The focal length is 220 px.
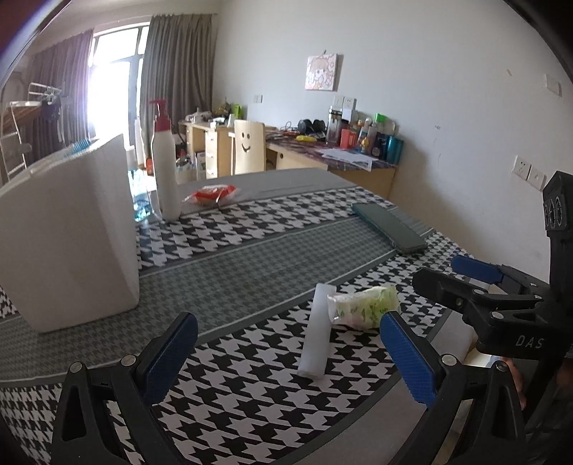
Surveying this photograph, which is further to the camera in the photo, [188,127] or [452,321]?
[188,127]

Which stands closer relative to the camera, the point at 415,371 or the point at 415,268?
the point at 415,371

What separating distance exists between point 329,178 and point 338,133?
719mm

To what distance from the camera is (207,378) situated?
144 mm

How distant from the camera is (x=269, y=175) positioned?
0.54 m

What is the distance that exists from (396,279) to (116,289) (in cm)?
32.0

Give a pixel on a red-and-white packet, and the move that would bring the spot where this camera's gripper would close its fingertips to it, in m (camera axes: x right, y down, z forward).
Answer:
(211, 193), offset (-0.134, -0.133, 0.235)

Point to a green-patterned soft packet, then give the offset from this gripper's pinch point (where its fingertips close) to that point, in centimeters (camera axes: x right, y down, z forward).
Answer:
(364, 307), offset (6.8, 1.7, 5.4)

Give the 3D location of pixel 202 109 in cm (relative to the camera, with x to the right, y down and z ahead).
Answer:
(-136.9, -223.8, 281.9)

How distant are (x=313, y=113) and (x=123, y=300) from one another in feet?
5.33

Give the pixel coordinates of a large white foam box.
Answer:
(68, 236)

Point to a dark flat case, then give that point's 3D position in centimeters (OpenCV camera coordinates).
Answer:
(389, 227), at (17.4, -3.7, 35.0)

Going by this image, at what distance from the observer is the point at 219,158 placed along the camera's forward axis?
163.2 cm

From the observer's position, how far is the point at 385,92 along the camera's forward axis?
90.3cm

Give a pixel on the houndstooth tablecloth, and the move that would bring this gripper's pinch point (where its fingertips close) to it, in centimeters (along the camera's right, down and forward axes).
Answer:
(251,376), offset (-2.9, 6.6, 2.2)

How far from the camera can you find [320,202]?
1.409ft

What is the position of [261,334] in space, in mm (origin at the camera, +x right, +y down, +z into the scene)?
(-23, 77, 187)

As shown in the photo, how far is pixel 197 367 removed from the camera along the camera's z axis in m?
0.15

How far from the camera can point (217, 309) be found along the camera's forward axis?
7.96 inches

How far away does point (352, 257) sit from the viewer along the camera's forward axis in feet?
0.96

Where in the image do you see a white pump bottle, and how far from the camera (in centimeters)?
(165, 165), 27.0 centimeters

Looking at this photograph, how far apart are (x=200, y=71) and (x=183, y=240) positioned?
370.6 cm

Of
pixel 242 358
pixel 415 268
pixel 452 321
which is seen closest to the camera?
pixel 242 358
